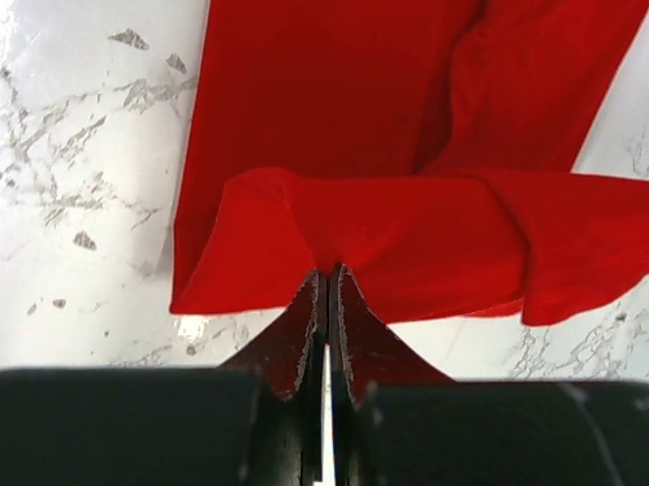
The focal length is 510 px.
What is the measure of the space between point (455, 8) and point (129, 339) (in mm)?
231

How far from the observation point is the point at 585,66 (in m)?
0.282

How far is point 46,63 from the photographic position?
0.644ft

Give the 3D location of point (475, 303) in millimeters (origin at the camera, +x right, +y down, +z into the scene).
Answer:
(52, 21, 176)

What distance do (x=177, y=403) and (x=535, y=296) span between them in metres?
0.172

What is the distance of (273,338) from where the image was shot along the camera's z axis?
93 millimetres

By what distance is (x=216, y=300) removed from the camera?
0.258 m

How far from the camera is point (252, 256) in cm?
24.6

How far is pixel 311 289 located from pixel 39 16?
0.518 ft

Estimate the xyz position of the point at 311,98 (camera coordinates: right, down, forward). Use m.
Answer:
(-0.006, -0.067, 0.234)

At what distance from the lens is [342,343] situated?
0.091m

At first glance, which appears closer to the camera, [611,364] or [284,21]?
[284,21]

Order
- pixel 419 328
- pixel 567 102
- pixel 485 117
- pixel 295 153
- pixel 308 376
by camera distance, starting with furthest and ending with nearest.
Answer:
pixel 419 328 > pixel 567 102 > pixel 485 117 > pixel 295 153 > pixel 308 376

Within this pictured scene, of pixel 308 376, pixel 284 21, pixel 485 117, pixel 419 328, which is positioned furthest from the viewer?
pixel 419 328

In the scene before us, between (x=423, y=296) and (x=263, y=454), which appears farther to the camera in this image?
(x=423, y=296)

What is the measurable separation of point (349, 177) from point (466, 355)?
17.5 centimetres

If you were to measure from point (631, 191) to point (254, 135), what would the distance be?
0.160m

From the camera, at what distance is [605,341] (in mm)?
416

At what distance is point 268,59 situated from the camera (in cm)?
22.0

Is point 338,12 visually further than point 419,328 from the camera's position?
No

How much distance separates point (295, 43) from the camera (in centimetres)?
22.1

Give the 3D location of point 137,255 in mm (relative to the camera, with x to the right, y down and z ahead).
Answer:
(-89, 6, 243)

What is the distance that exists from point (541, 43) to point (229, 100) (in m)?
0.168
